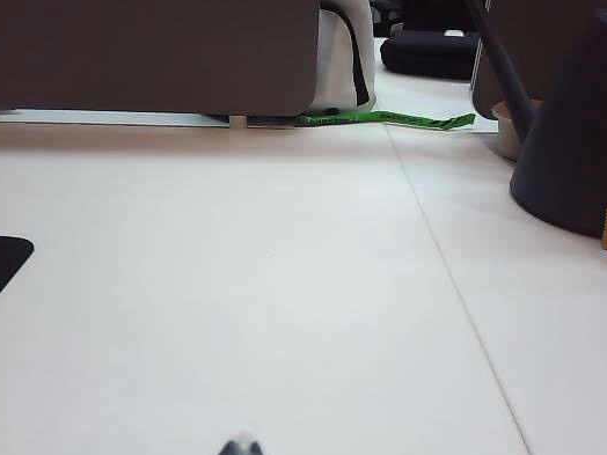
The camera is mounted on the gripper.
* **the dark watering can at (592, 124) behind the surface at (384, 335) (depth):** 11.3 cm.
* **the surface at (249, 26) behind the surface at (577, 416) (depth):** 34.1 cm.
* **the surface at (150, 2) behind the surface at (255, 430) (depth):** 34.0 cm.
